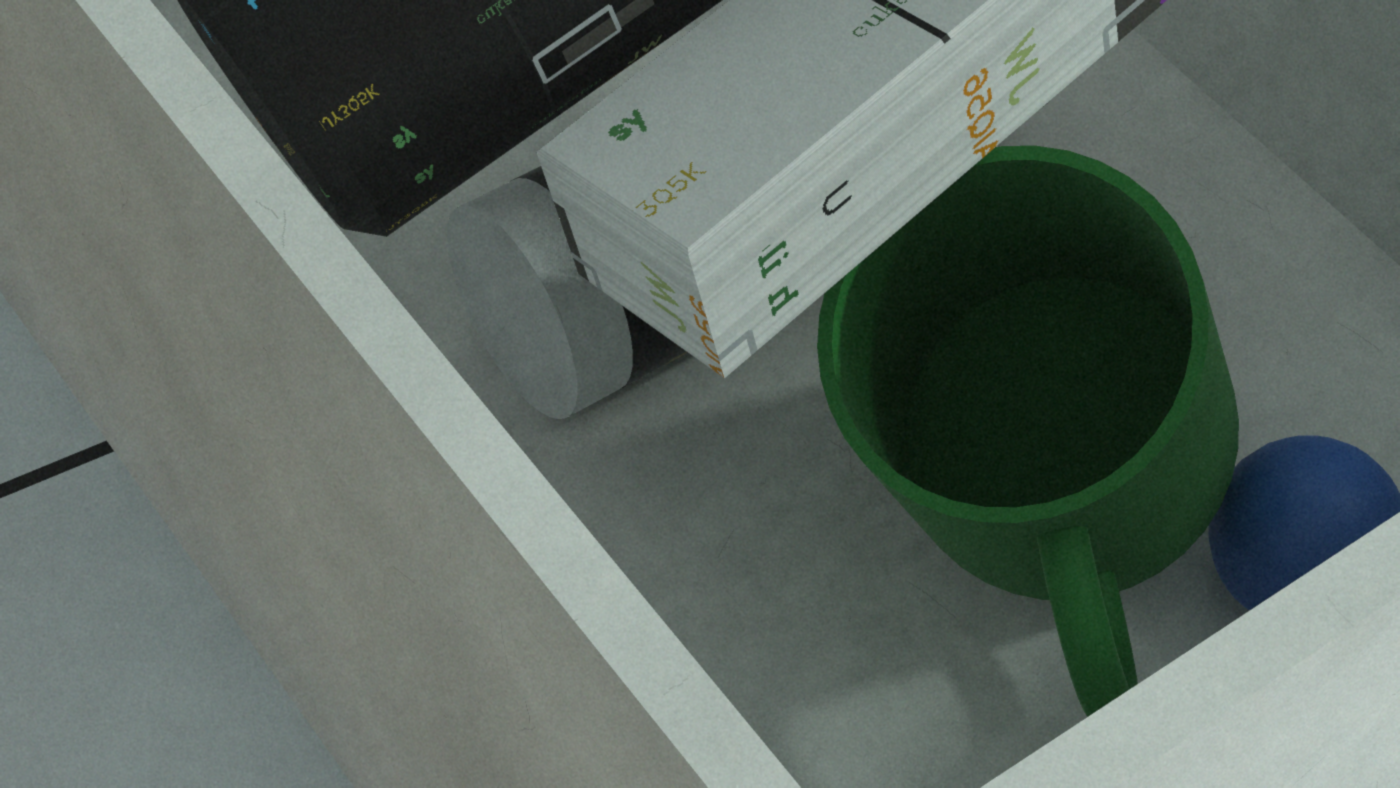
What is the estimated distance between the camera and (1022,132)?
2.157 ft

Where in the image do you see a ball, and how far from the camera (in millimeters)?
(1295, 512), 539 millimeters

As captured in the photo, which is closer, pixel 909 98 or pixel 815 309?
pixel 909 98

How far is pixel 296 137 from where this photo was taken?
0.47 m

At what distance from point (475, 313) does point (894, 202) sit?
0.14m

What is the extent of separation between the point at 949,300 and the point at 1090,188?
0.07 metres

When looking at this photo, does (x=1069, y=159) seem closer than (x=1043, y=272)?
Yes

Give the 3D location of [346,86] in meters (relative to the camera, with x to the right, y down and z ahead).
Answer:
(-0.065, -0.056, 0.464)

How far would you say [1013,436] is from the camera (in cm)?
56.6

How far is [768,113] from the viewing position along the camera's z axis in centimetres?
46.9

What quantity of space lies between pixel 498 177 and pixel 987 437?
0.492 feet

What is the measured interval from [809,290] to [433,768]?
114 mm

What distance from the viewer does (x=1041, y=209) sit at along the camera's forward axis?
528 millimetres

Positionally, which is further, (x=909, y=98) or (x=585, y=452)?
(x=585, y=452)

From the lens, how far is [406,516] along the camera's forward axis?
1.349 ft

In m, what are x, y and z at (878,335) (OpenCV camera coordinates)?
(0.038, -0.012, 0.536)

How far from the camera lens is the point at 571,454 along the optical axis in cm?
58.8

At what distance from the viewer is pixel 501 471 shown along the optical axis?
0.38 m
